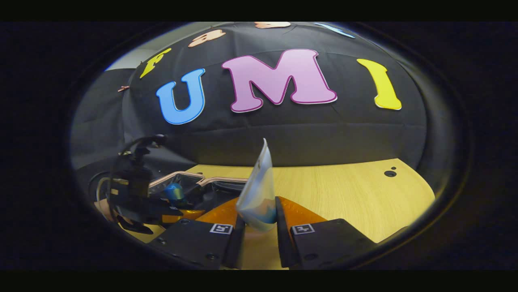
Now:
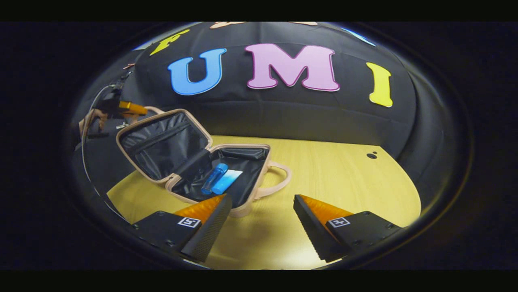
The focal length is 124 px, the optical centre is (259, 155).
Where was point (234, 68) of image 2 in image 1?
[216, 90]
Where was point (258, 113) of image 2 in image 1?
[250, 141]
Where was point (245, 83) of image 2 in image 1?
[229, 107]
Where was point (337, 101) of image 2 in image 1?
[338, 113]
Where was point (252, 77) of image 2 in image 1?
[235, 99]
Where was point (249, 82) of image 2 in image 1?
[233, 106]
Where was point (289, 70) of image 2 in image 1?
[273, 85]
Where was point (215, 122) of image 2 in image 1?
[209, 153]
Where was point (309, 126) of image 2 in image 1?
[311, 149]
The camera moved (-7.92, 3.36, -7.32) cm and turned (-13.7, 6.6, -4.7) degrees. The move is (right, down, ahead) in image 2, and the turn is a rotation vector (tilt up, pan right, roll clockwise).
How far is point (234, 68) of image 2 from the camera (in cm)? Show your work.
In image 1: (216, 90)
Lens distortion: too large to triangulate
Depth by eye ≈ 37.3 cm
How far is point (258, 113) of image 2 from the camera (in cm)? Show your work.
In image 1: (250, 141)
Lens distortion: too large to triangulate
Depth by eye ≈ 54.1 cm
